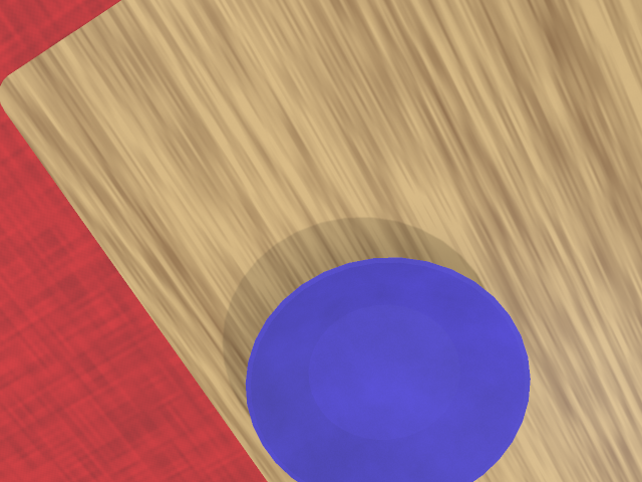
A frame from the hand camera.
Along the camera's viewing axis, the plate at (387, 376) is 35.2 cm out.
Straight-line distance, the spot at (17, 191) to the spot at (15, 429): 16.0 cm.
The distance of the spot at (11, 292) from the plate at (387, 376) is about 23.4 cm.
The spot at (231, 198) lies at roughly 32.6 cm from the camera.
Along the camera's viewing axis, the spot at (17, 191) is 32.8 cm out.
Measured from the camera, the spot at (479, 462) is 34.8 cm away.
The distance separating the spot at (479, 462) and the spot at (231, 198) is roughly 21.8 cm.
From where the picture was taken, the spot at (270, 188) is about 32.4 cm away.
